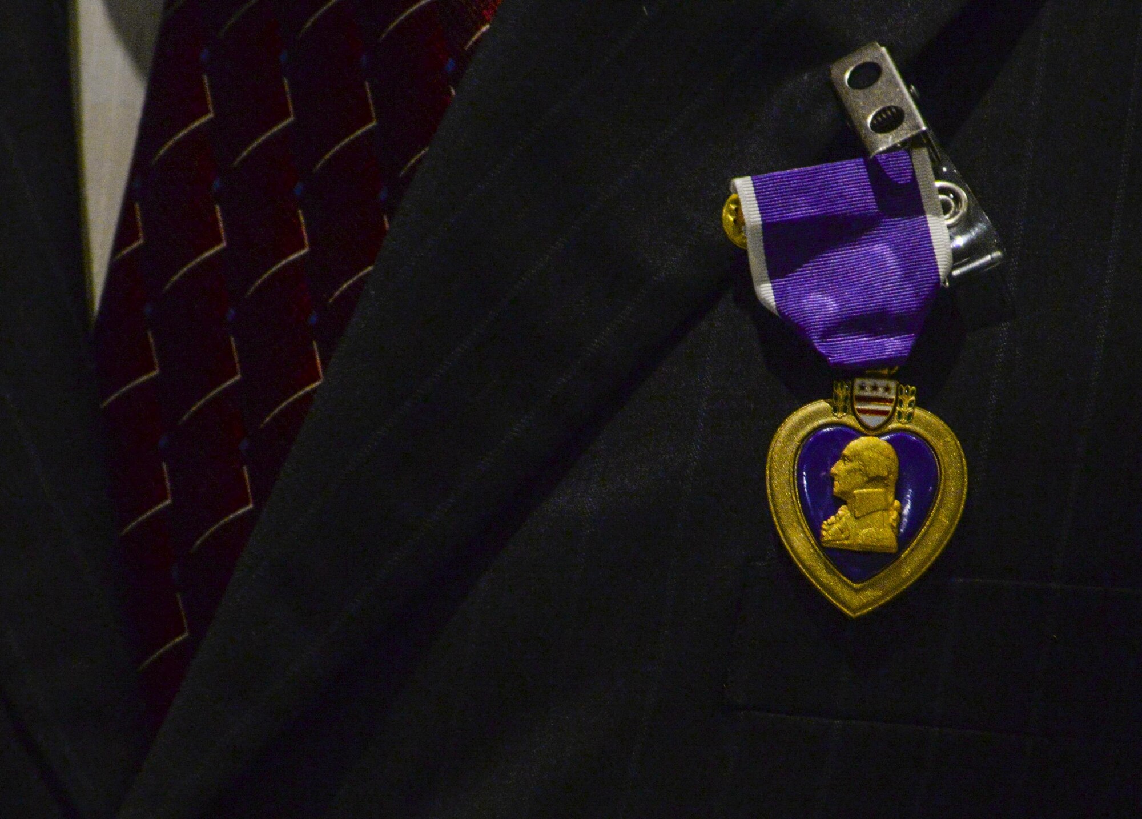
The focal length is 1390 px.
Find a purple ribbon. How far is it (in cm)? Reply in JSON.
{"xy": [848, 252], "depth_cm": 24.5}
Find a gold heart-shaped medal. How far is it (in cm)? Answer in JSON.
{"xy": [864, 491], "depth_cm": 24.4}
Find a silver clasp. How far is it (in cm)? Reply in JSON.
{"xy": [909, 129], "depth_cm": 23.3}
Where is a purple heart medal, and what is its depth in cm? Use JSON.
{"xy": [868, 326], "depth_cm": 24.3}
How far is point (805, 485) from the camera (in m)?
0.25
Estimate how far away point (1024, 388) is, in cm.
24.6
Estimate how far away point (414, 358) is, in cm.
24.8
